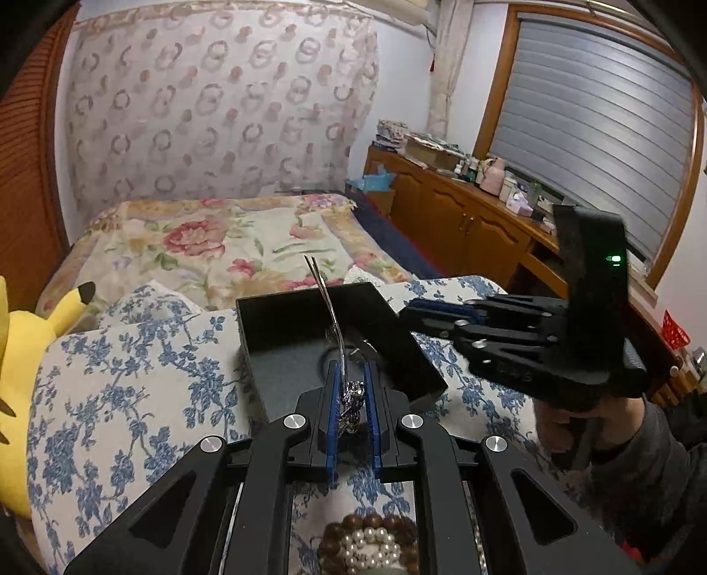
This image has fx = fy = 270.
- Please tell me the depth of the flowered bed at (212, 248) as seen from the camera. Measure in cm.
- roughly 84.0cm
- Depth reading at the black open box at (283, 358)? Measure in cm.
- roughly 24.0cm
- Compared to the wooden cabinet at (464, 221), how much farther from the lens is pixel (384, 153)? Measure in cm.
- roughly 46.8cm
